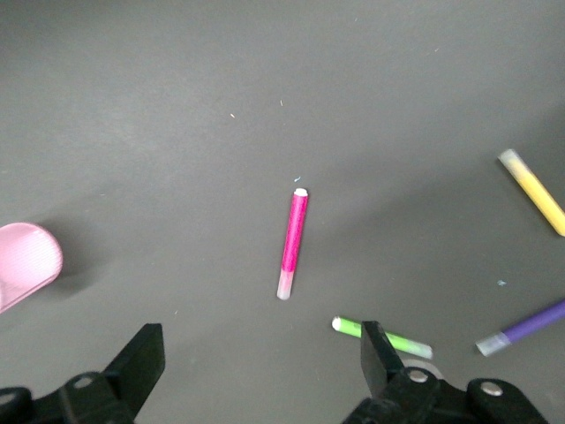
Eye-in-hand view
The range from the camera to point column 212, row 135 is 37.9 centimetres.
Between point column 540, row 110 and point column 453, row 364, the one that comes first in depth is point column 540, row 110.
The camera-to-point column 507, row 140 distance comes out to 38.7 centimetres.
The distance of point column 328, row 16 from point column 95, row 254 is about 37.6 centimetres.
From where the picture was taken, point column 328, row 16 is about 35.5 centimetres away.
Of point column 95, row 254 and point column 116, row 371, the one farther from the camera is point column 95, row 254.
